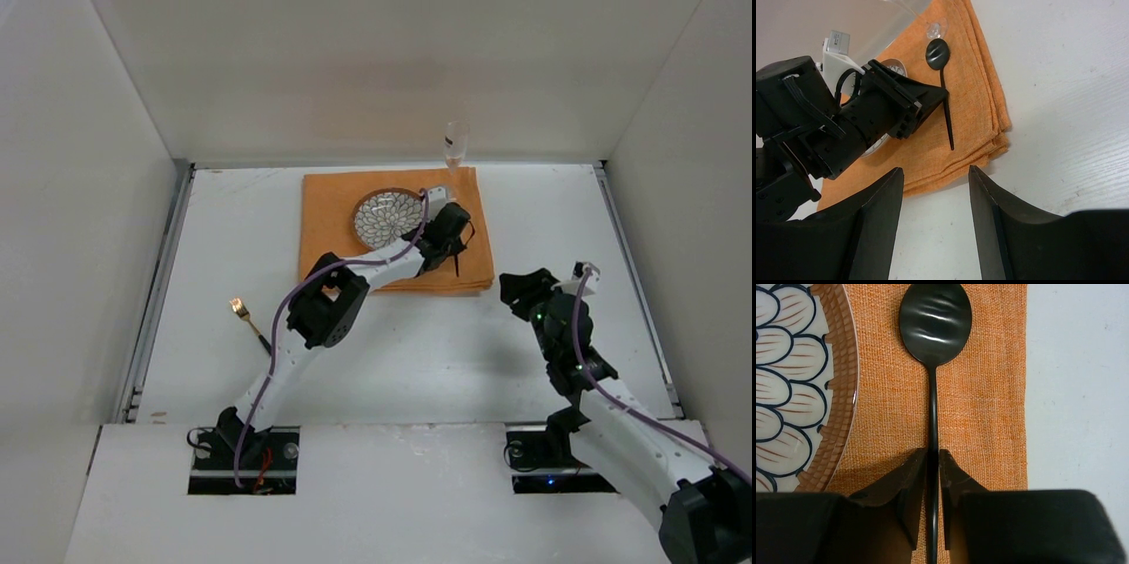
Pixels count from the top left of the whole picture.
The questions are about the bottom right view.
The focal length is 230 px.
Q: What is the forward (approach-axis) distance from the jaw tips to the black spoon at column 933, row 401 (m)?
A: 0.024 m
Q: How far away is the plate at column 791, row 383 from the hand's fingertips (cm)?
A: 8.7 cm
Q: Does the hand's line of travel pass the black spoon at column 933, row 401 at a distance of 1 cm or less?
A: no
